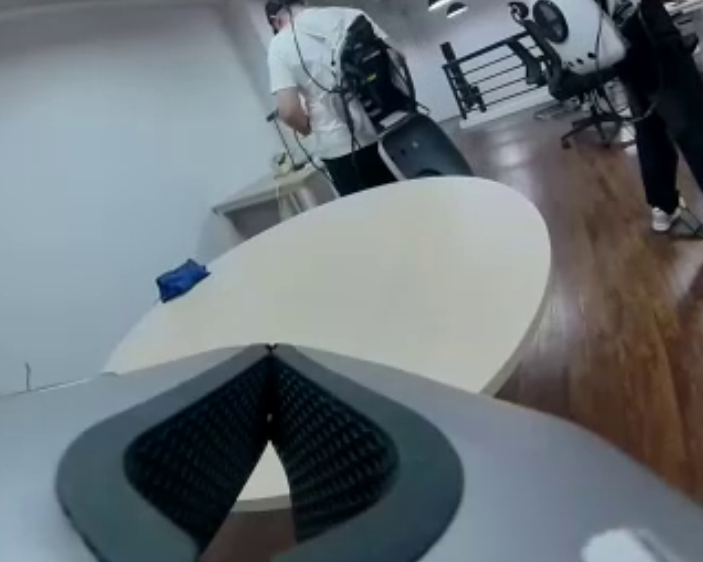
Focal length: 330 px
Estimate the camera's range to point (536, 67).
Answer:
I'd estimate 275 cm.
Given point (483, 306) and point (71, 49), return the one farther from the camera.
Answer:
Point (71, 49), I'd say.
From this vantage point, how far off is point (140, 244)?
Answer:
183 cm from the camera.
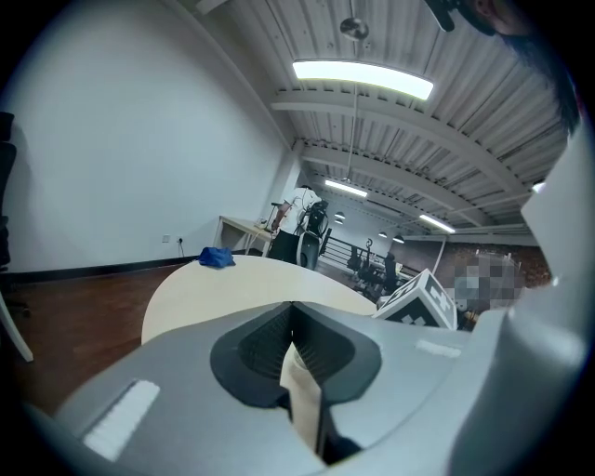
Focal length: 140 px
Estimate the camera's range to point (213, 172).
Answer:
I'd estimate 151 cm.
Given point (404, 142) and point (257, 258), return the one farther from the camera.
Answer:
Point (404, 142), I'd say.
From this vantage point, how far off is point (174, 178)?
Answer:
111 cm from the camera.
